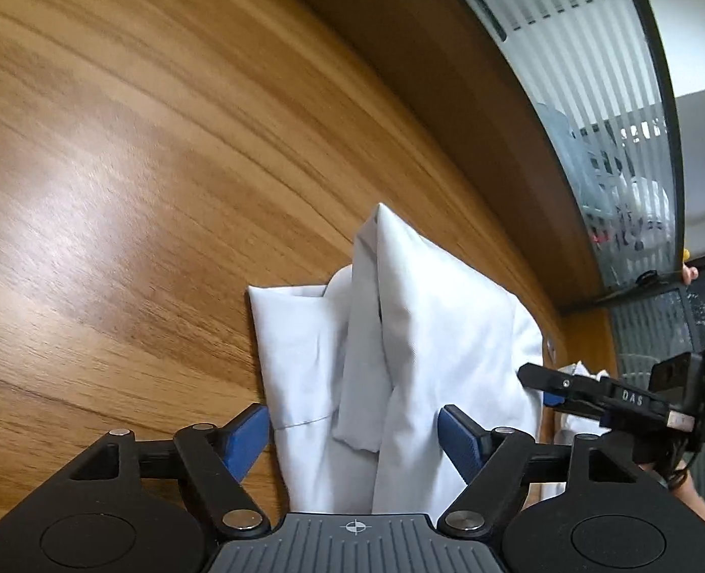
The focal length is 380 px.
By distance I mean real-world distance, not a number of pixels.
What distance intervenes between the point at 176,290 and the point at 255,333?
0.045 metres

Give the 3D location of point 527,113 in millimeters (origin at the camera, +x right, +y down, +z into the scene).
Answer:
(253, -257, 466)

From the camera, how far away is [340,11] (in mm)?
378

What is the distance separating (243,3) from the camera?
0.819ft

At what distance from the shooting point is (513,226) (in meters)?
0.663

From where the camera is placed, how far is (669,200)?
521 mm

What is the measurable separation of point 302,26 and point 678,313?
3.162ft

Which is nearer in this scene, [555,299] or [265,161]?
[265,161]

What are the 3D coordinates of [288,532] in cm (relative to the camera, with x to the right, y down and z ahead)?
(-1.1, 4.1, 5.4)

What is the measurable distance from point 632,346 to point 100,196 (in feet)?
3.298

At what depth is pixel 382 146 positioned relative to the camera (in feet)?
1.154

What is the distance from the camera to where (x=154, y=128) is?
16.2cm

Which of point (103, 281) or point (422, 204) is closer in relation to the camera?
point (103, 281)

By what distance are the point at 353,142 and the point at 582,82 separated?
38.3cm

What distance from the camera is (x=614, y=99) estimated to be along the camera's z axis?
41.1cm

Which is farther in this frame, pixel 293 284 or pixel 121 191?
pixel 293 284

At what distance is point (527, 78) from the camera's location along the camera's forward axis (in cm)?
42.9

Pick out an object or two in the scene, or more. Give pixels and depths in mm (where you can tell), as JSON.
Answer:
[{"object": "white garment", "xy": [410, 331]}, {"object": "wooden table", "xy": [106, 168], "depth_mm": 137}]
